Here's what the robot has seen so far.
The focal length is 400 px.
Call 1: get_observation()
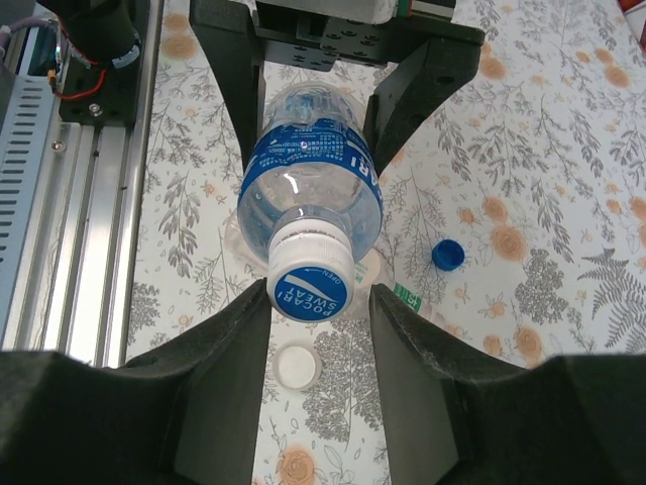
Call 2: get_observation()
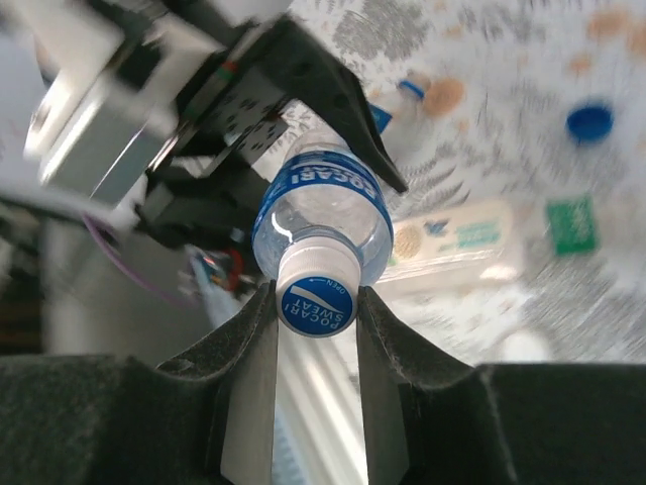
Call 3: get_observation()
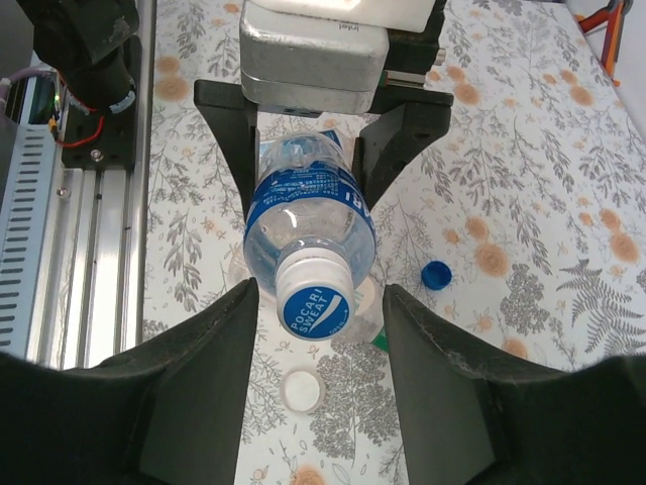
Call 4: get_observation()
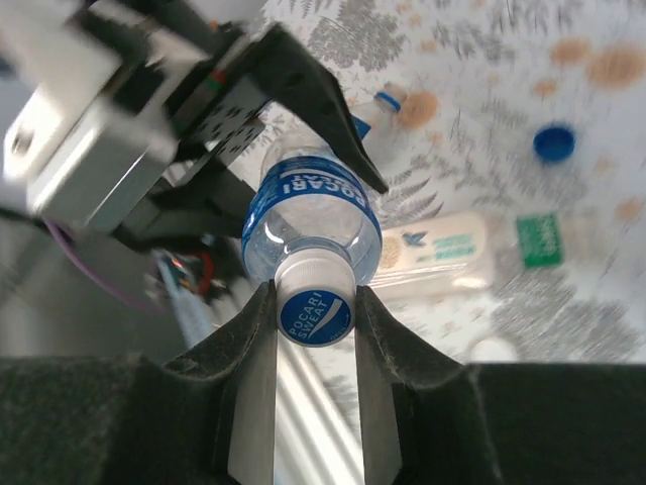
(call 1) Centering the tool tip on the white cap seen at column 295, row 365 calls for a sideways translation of 0.024 m to the left.
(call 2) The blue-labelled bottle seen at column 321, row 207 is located 0.035 m from the end effector's fingertips.
